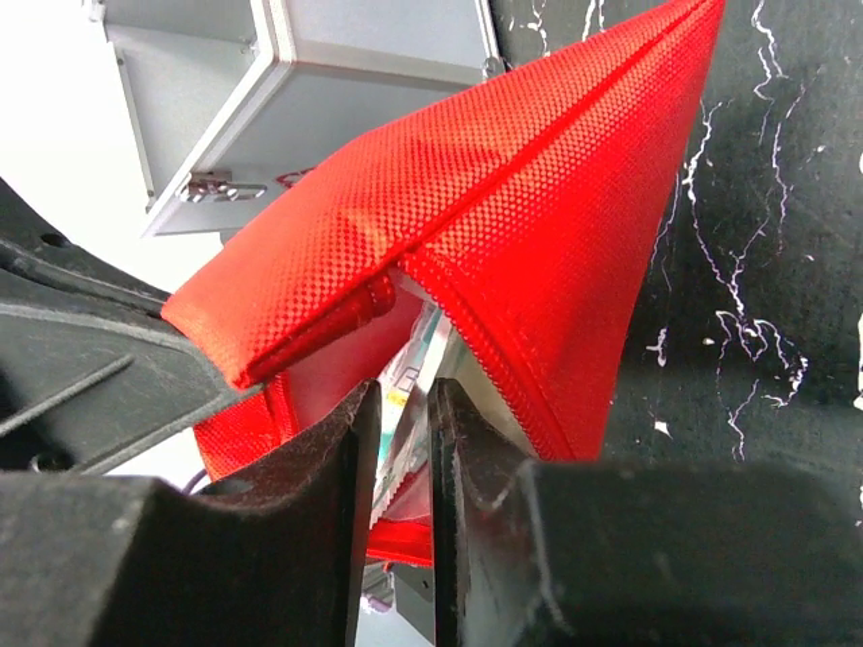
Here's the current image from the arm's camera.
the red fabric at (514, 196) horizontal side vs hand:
Right.
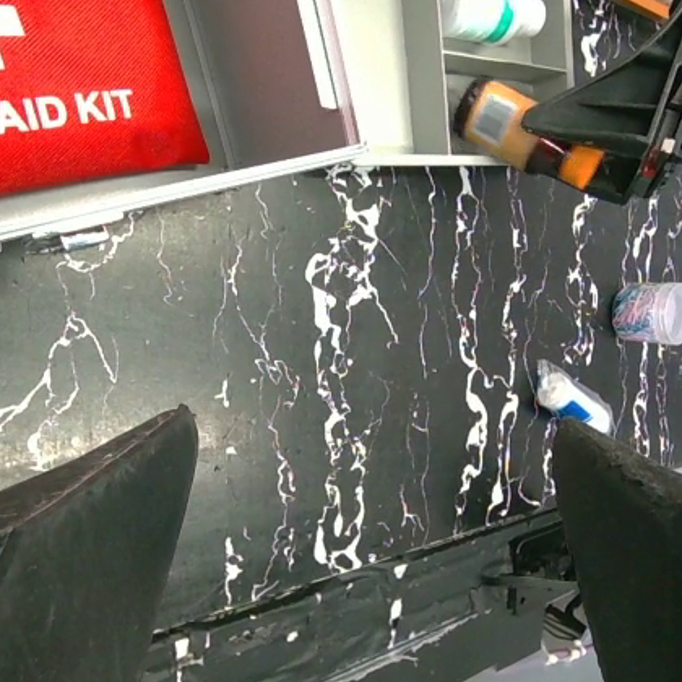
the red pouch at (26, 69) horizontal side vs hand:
Left.
